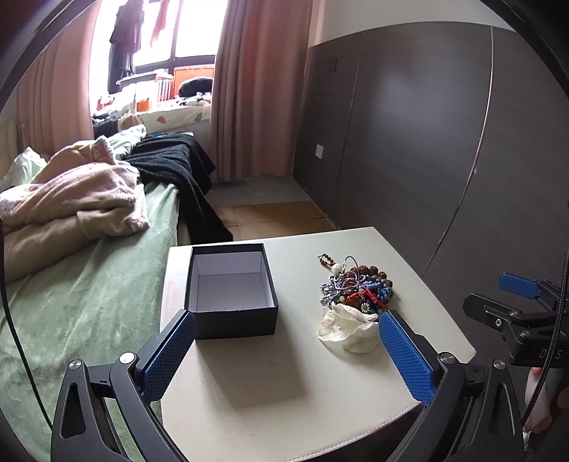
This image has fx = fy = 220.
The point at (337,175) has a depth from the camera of 119.7 centimeters.
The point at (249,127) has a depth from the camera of 141.9 centimeters.
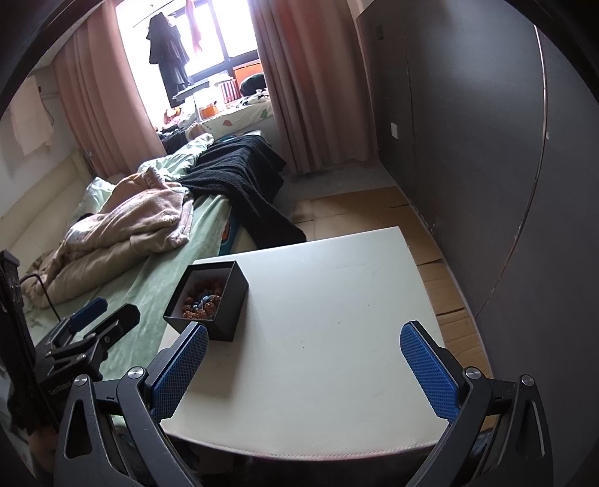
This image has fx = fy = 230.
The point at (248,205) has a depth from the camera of 83.3 centimeters.
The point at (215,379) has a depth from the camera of 27.4 centimeters.
